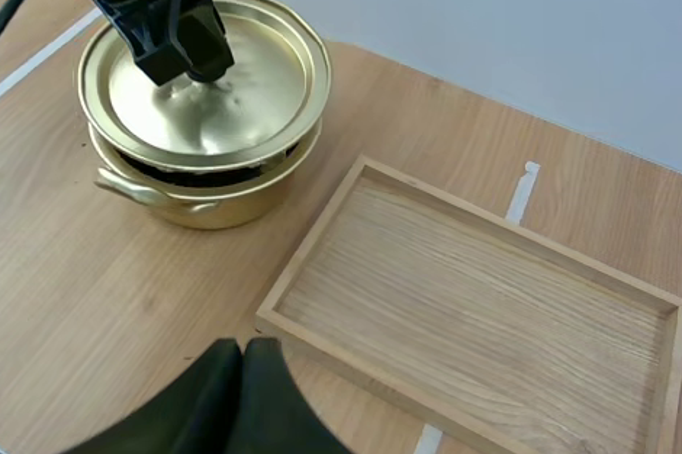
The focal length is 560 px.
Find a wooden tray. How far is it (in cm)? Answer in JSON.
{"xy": [481, 292], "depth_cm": 40.1}
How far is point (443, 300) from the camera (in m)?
0.394
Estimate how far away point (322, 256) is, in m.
0.409
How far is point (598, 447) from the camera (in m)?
0.344
